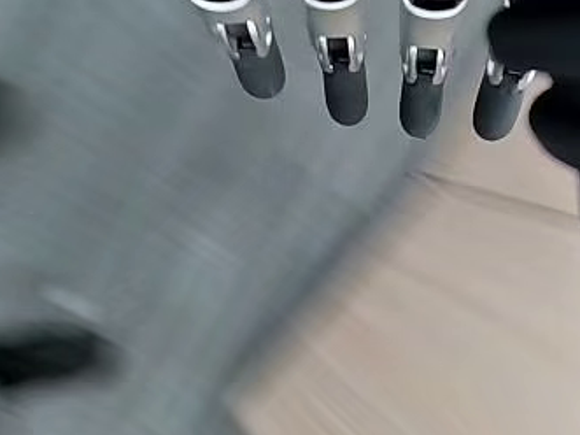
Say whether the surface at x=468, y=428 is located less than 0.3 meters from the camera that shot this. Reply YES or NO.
NO

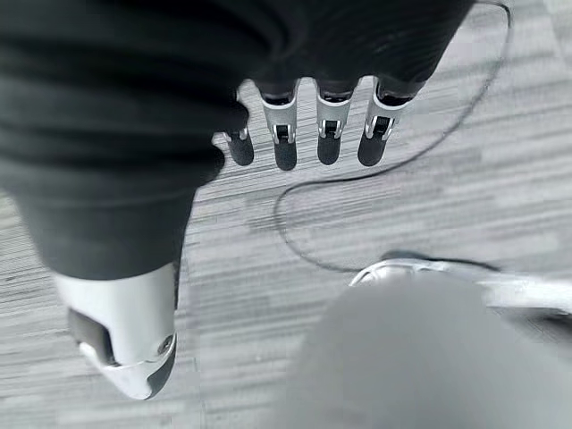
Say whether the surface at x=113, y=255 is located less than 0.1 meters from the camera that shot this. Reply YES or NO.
YES

